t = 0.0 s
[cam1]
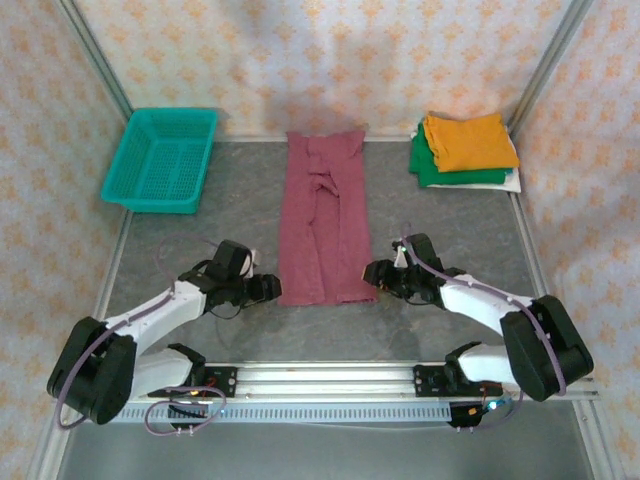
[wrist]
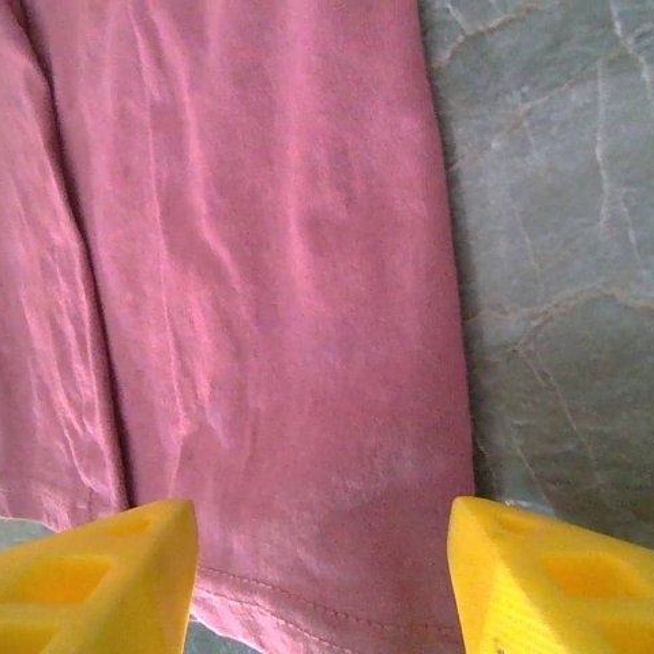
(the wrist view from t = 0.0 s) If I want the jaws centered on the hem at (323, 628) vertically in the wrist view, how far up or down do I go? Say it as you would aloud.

Down by four centimetres.

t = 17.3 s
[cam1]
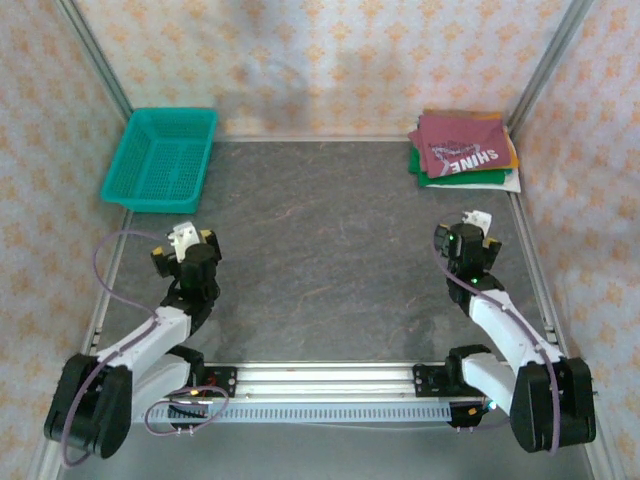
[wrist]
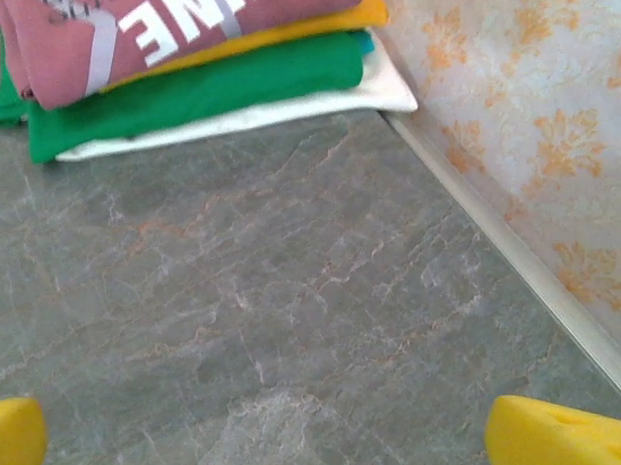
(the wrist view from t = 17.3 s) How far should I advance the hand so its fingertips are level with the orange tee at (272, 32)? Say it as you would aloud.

Twenty-nine centimetres.

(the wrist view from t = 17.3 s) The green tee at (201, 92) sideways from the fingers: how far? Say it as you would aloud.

Left by four centimetres.

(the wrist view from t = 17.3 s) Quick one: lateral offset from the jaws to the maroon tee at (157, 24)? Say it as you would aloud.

Left by seven centimetres.

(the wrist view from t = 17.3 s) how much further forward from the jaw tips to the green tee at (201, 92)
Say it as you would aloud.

Twenty-seven centimetres.

